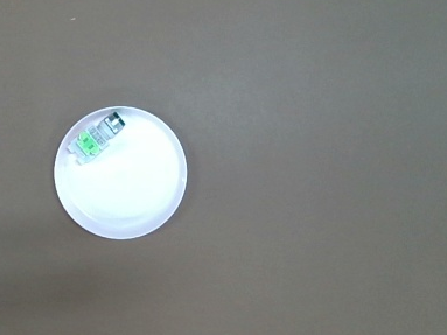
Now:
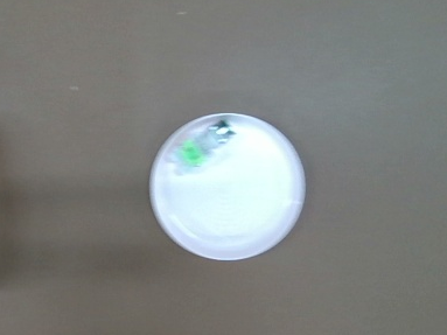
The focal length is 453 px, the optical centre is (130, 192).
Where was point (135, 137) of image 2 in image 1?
[37, 132]
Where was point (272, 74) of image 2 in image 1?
[155, 71]
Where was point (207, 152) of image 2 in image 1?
[101, 141]
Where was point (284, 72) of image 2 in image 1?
[165, 70]
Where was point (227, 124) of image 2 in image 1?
[118, 115]
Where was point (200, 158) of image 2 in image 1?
[95, 147]
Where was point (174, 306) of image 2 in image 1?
[82, 287]
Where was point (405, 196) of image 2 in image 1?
[271, 172]
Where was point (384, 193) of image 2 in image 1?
[254, 170]
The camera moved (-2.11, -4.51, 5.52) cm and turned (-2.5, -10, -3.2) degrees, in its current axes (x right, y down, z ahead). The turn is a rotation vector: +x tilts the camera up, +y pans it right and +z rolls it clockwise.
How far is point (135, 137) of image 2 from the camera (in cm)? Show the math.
Match in image 1: (37, 132)
Lens distortion: small
With the camera's turn undone = (37, 132) rotated by (2.5, 10, 3.2) degrees = (121, 110)
Shift in y = 110 − 137 = -27 px
Pixels from centre = 110 − 192 = -82 px
Depth = (focal length × move down − pixels from centre × move ahead) ÷ shift = (453 × (-4.51) − (-82) × 5.52) ÷ (-27) = (-2043.03 − (-452.64)) ÷ (-27) = -1590.39 ÷ (-27) = 58.9 cm
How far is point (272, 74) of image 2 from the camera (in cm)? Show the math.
Match in image 1: (155, 71)
Lens distortion: small
With the camera's turn undone = (155, 71) rotated by (2.5, 10, 3.2) degrees = (244, 50)
Shift in x = 244 − 272 = -28 px
Pixels from centre = 244 − 130 = 114 px
Depth = (focal length × move right − pixels from centre × move ahead) ÷ shift = (453 × (-2.11) − 114 × 5.52) ÷ (-28) = (-955.83 − 629.28) ÷ (-28) = -1585.11 ÷ (-28) = 56.6 cm
